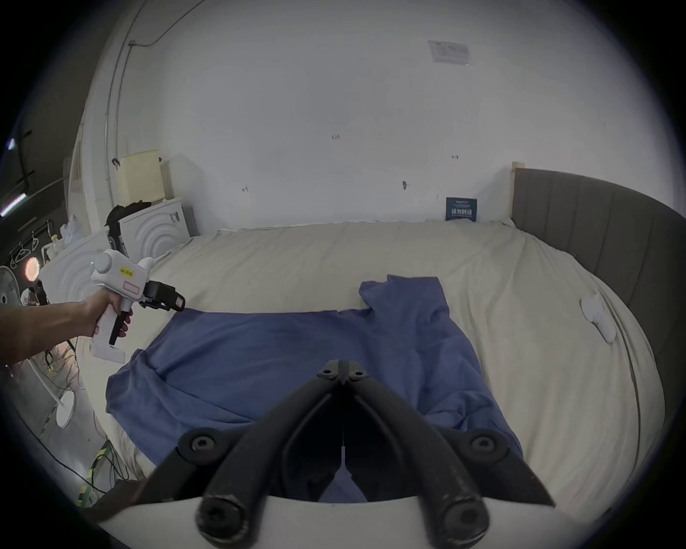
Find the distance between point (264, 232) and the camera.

101.5 centimetres

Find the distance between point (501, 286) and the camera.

35.7 centimetres

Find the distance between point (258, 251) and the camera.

74.4 centimetres

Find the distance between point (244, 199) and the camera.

121.1 centimetres

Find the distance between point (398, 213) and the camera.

103.7 centimetres

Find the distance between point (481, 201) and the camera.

87.7 centimetres

